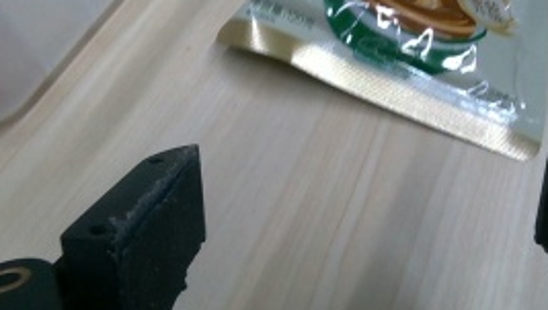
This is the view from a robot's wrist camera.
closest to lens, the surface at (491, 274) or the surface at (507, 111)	the surface at (491, 274)
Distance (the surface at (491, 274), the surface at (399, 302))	32 mm
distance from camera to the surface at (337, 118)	159 mm
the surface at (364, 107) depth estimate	161 mm
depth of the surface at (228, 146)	155 mm
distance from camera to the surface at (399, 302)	132 mm
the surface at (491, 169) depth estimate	149 mm
